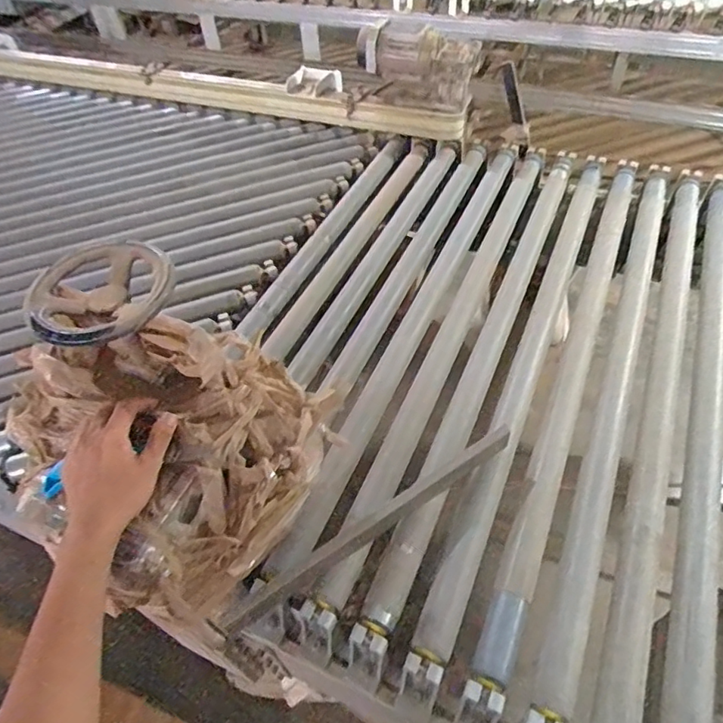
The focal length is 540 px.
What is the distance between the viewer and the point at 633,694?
663mm

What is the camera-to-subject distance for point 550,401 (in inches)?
38.20

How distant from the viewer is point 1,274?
1420 mm

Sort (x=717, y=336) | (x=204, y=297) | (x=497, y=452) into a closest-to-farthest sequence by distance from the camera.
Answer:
1. (x=497, y=452)
2. (x=717, y=336)
3. (x=204, y=297)

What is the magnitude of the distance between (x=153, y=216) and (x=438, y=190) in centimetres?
77.4

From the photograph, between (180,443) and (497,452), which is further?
(497,452)

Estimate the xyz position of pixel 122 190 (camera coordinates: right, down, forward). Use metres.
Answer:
(-0.713, -0.508, 1.597)

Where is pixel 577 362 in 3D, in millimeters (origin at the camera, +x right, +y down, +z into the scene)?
(409, 2, 1016)

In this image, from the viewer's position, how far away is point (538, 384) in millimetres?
999

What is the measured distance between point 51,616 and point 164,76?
180.1 cm

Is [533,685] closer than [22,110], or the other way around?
[533,685]

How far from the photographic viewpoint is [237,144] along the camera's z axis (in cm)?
170.5

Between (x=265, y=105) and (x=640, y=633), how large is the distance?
5.642 feet

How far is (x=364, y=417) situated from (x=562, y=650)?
0.459 meters

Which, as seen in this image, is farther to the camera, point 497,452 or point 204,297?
point 204,297

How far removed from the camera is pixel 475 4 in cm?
244.4

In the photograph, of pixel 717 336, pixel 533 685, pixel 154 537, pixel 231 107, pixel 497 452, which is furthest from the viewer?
pixel 231 107

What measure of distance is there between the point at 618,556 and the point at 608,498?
8.4 cm

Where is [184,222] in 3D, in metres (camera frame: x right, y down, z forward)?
(-0.471, -0.368, 1.423)

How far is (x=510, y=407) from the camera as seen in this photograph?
0.970m

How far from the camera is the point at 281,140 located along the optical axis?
5.494 ft

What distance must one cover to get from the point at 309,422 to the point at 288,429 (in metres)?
0.032

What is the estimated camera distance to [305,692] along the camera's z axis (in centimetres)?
121.4
